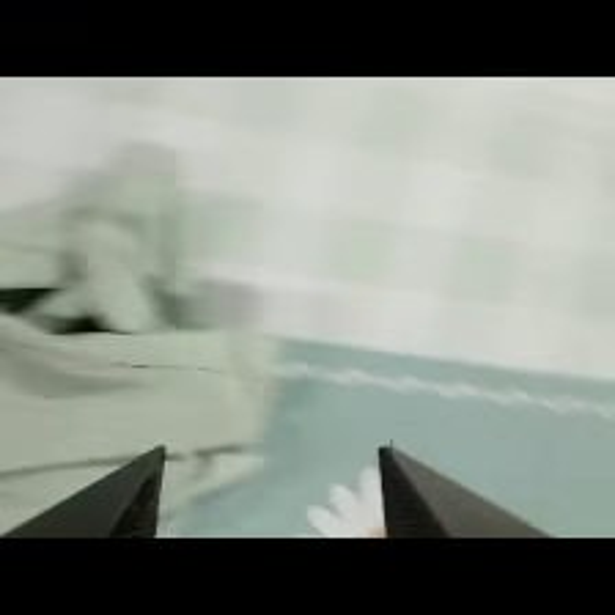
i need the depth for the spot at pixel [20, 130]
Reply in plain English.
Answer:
Along the camera's viewing axis, the spot at pixel [20, 130] is 14.1 in out.
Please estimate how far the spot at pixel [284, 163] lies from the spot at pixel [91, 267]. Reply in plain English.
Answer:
As the crow flies, the spot at pixel [284, 163] to the spot at pixel [91, 267] is 5.1 in.
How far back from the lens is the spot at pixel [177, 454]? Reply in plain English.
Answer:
The z-distance from the camera to the spot at pixel [177, 454] is 14.9 in.
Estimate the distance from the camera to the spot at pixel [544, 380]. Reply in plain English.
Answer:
From the lens, the spot at pixel [544, 380] is about 15.6 in away.
